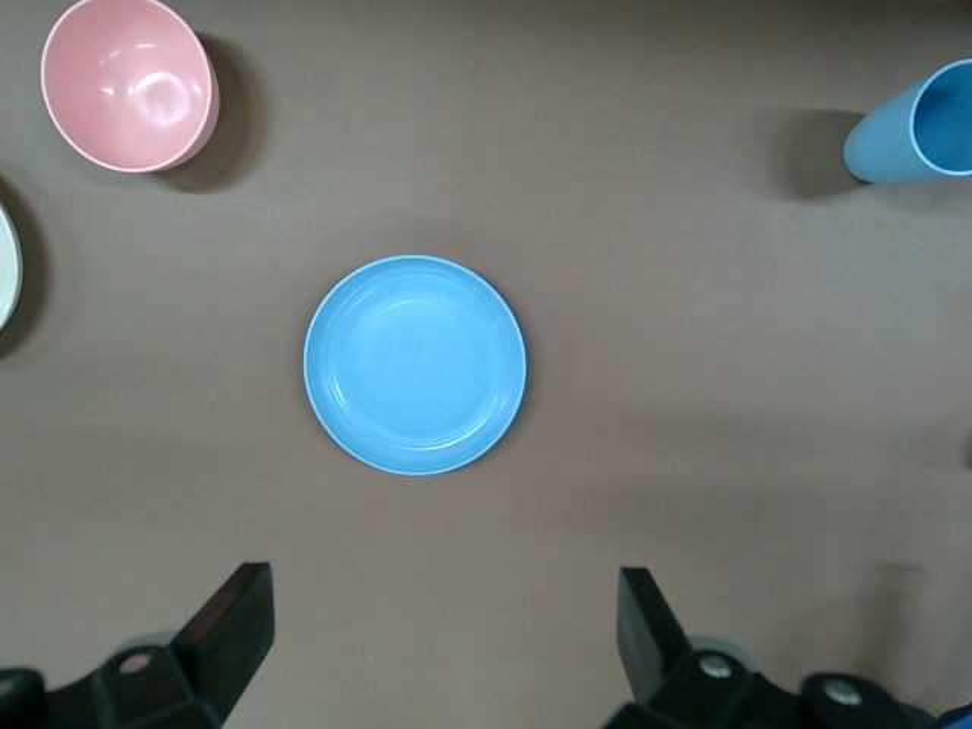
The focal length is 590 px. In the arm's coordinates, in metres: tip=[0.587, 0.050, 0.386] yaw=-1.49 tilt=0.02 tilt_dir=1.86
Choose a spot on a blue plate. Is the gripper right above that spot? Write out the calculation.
Blue plate: pixel (413, 348)
Going straight down, the gripper lands at: (483, 381)
Error right in the image: about -0.064 m
Error up in the image: about 0.031 m
Image right, in the arm's axes = (cos(yaw), sin(yaw)) = (cos(-1.49), sin(-1.49)) = (0.081, -0.997)
Image up, in the arm's axes = (-sin(yaw), cos(yaw)) = (0.997, 0.081)
Move = error right * image right + error up * image up = -0.064 * (0.081, -0.997) + 0.031 * (0.997, 0.081) = (0.026, 0.066) m
Goal = tip + move = (0.587, 0.050) + (0.026, 0.066) = (0.613, 0.116) m
Distance to move = sqrt(0.026^2 + 0.066^2) = 0.071 m
Lined up (within 0.02 m)? 0.071 >= 0.02, so no
